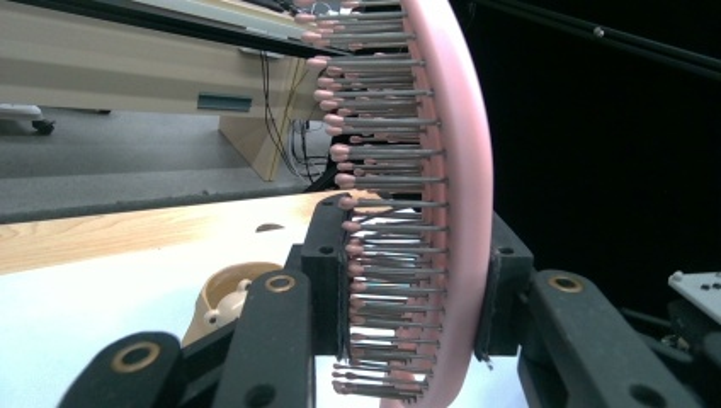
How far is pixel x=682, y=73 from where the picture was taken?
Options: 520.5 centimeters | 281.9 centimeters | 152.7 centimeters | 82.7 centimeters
82.7 centimeters
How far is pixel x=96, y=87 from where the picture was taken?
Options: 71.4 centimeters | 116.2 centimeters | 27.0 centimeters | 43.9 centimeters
116.2 centimeters
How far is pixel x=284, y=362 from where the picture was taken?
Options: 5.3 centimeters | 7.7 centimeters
5.3 centimeters
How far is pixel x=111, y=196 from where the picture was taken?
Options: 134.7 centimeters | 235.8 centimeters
134.7 centimeters
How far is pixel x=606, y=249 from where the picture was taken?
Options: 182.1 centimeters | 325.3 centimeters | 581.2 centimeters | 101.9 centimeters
101.9 centimeters
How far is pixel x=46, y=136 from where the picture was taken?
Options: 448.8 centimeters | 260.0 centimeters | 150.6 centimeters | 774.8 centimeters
150.6 centimeters
